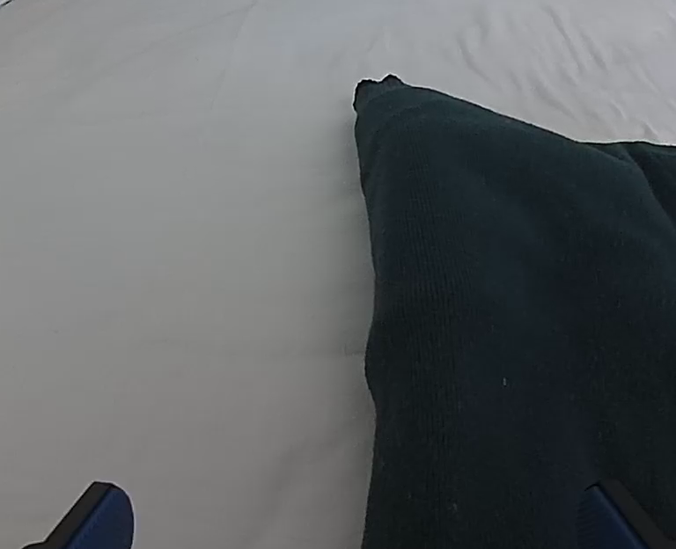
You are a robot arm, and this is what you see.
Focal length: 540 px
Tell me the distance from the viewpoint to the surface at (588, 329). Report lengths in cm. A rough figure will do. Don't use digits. twenty-one centimetres
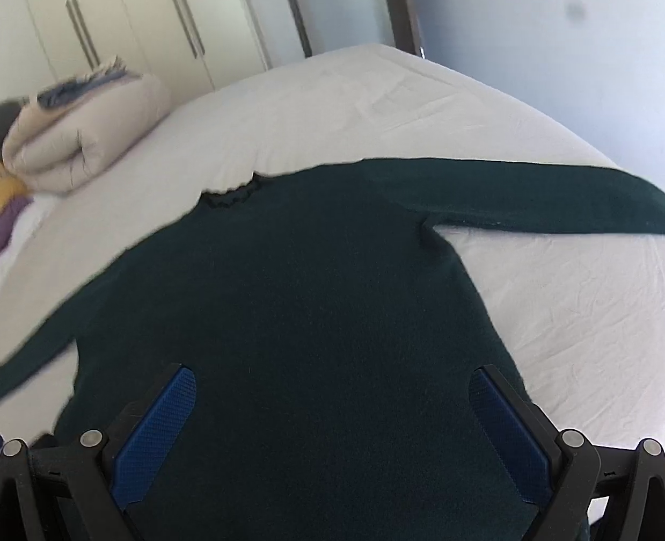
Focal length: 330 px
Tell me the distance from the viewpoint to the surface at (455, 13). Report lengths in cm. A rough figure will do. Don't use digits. one hundred thirty-six centimetres
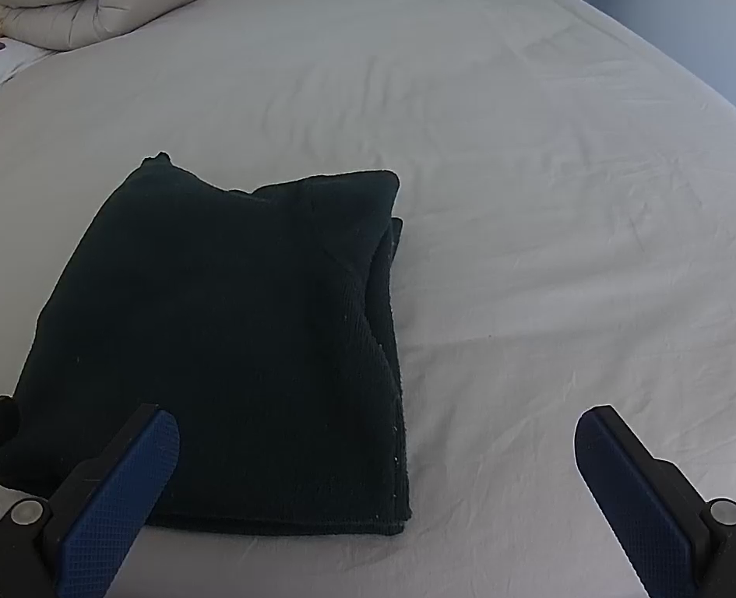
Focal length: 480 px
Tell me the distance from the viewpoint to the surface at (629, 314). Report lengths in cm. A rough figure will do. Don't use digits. twenty-six centimetres
